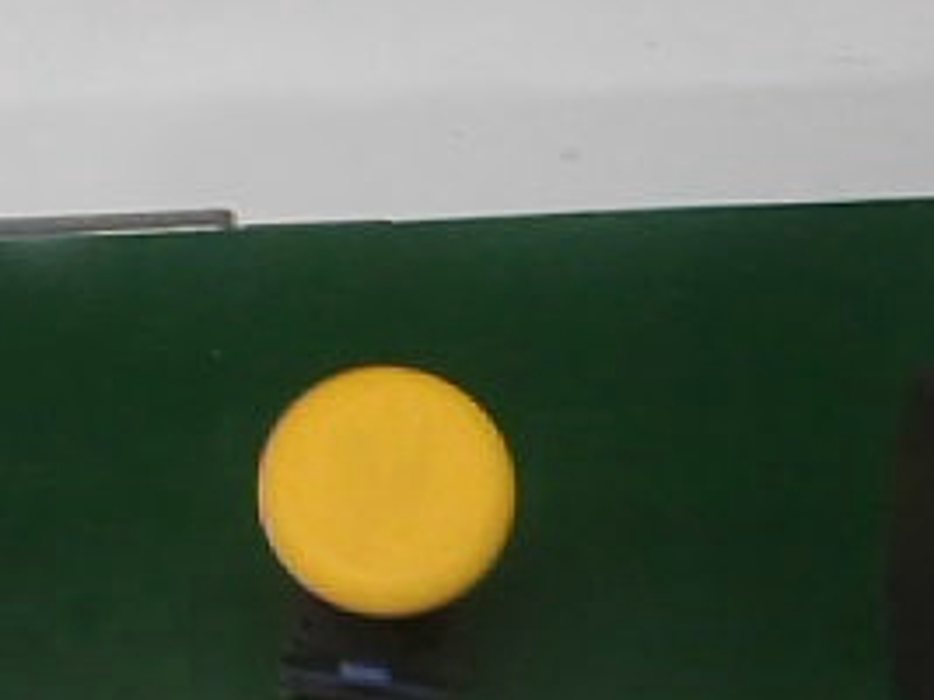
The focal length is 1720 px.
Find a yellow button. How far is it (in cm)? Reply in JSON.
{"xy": [386, 470], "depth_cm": 26.8}
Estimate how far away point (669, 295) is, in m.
0.354
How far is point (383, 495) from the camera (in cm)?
26.6
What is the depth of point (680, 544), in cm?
32.7
